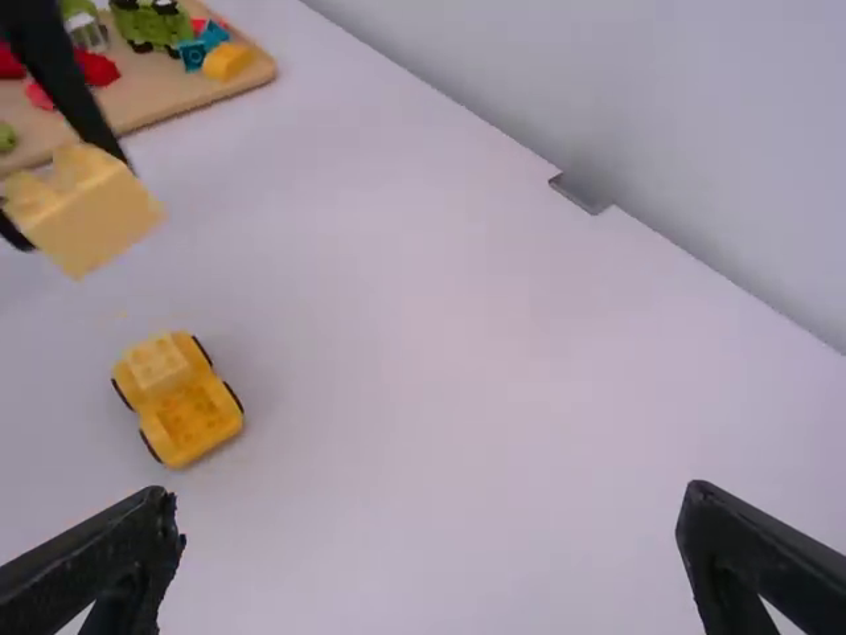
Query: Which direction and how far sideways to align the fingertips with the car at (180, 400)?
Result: left by 164 mm
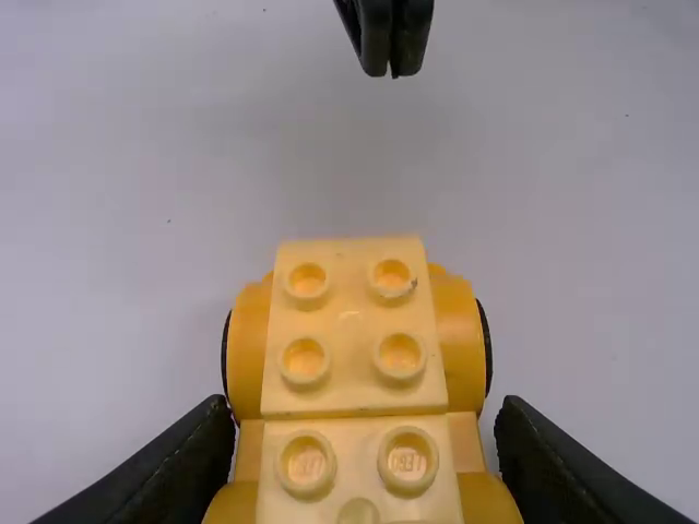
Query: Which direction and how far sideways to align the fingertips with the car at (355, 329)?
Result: left by 1 mm
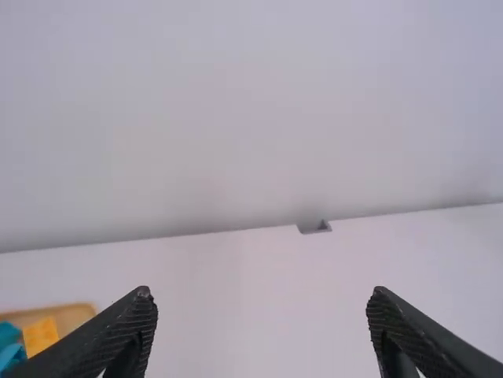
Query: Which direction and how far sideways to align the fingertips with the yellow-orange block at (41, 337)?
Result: left by 253 mm
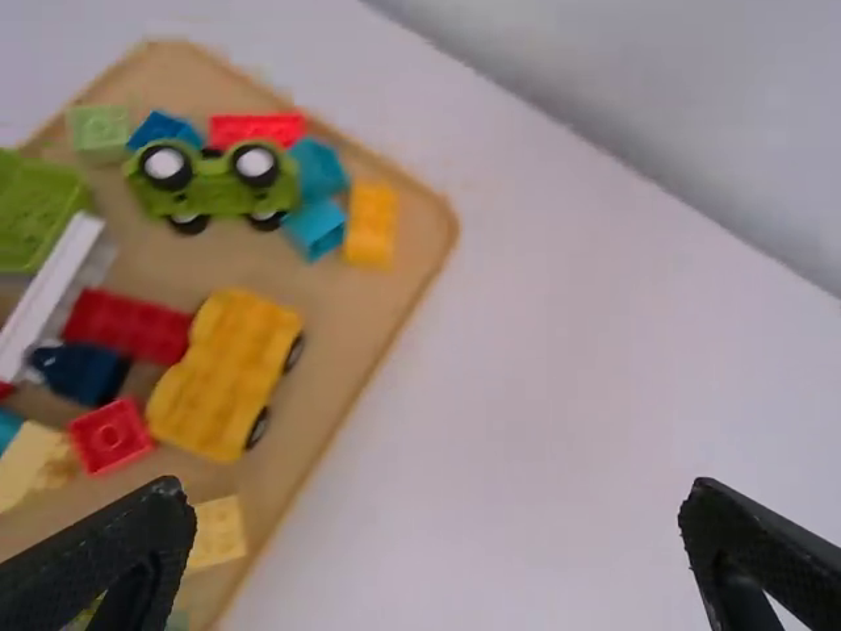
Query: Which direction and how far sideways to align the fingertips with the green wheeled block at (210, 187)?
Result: left by 129 mm
